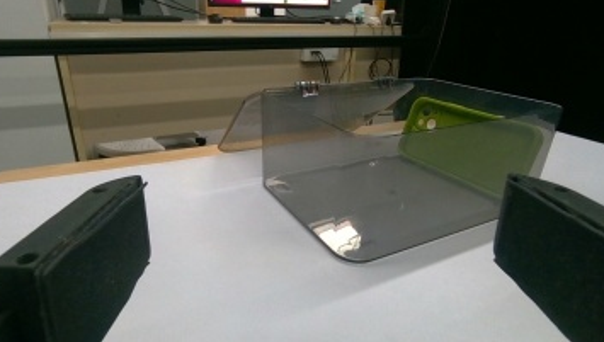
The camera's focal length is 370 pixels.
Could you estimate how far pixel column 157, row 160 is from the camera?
Roughly 0.49 meters
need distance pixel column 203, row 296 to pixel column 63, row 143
Roughly 1.29 meters
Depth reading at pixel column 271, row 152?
Roughly 0.35 meters
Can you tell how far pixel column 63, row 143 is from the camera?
Roughly 1.25 meters
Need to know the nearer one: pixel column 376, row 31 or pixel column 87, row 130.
Pixel column 87, row 130
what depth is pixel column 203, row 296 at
Roughly 0.23 meters
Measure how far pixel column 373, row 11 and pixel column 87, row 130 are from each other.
Roughly 1.41 meters
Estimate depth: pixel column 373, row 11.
Roughly 1.84 meters
